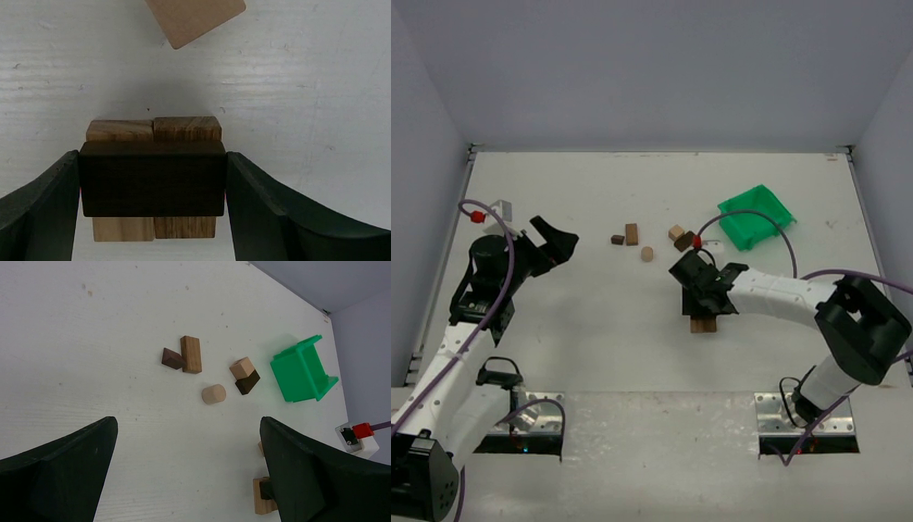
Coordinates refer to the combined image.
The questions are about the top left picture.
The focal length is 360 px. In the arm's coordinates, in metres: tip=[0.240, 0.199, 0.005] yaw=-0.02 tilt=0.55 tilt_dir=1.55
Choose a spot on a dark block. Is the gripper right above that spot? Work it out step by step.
Dark block: pixel (153, 178)
Spot straight below the gripper: (156, 153)
Gap right in the picture: about -0.002 m
Gap up in the picture: about -0.006 m
Picture right, in the arm's axes = (cos(yaw), sin(yaw)) = (cos(-0.02), sin(-0.02)) = (1.000, -0.020)
Picture up, in the arm's axes = (-sin(yaw), cos(yaw)) = (0.020, 1.000)
Move = gap right * picture right + gap up * picture up = -0.002 * (1.000, -0.020) + (-0.006) * (0.020, 1.000) = (-0.002, -0.006) m
New position = tip + move = (0.240, 0.199) + (-0.002, -0.006) = (0.238, 0.193) m
Distance to move = sqrt((-0.002)^2 + (-0.006)^2) = 0.006 m
Lined up (within 0.02 m)? 0.006 < 0.02, so yes
